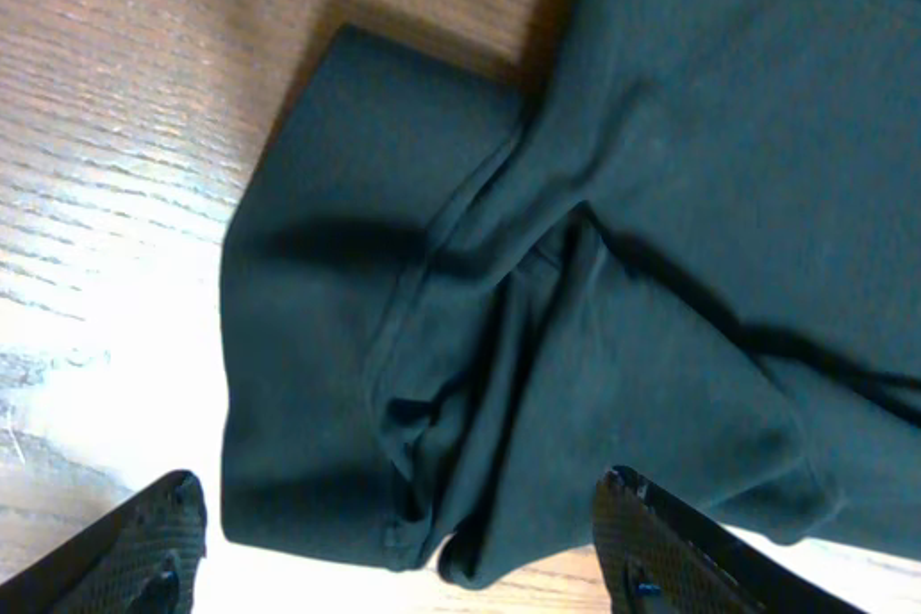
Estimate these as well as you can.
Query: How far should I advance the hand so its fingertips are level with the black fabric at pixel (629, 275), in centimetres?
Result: 13.6 centimetres.
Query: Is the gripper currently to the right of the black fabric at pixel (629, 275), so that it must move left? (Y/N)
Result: N.
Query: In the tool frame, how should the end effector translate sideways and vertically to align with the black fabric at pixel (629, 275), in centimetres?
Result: Right 9.0 centimetres and down 2.1 centimetres.
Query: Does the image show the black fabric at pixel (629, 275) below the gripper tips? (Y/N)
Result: N.
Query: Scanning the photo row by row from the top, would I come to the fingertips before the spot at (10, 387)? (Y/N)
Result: N.
